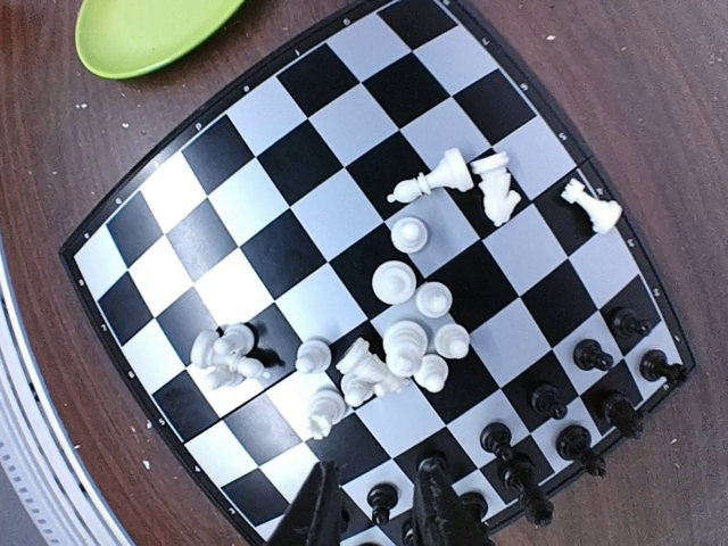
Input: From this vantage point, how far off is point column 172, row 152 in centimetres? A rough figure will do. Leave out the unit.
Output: 18
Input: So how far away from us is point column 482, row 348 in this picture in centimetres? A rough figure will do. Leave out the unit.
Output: 17
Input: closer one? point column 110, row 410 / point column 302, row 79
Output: point column 302, row 79
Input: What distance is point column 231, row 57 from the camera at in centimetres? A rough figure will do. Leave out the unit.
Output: 20
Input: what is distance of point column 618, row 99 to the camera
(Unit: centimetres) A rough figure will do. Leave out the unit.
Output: 18
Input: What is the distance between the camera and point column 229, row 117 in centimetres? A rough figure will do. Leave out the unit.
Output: 18
